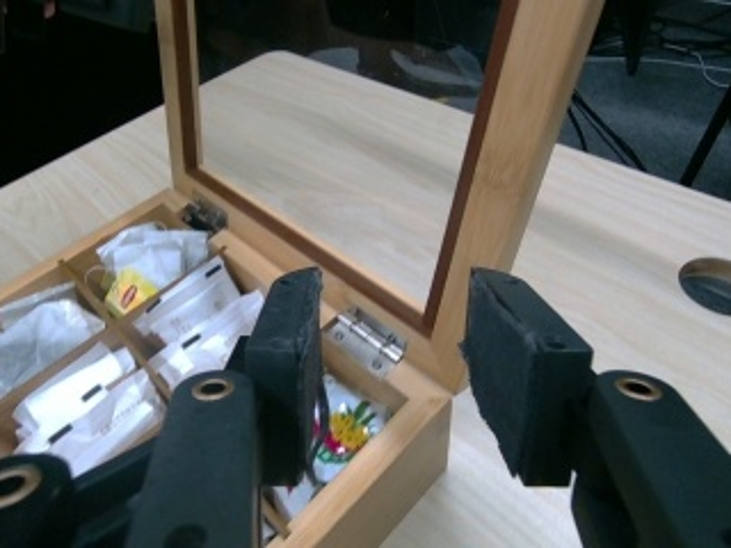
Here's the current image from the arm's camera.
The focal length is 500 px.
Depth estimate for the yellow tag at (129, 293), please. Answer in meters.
0.275 m.
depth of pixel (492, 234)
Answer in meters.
0.165 m.
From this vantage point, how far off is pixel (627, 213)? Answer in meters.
0.371 m.
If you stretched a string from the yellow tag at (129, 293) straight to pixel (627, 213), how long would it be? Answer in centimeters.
34.5 cm.
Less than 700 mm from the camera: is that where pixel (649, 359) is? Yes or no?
Yes.
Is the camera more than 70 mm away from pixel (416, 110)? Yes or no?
Yes.
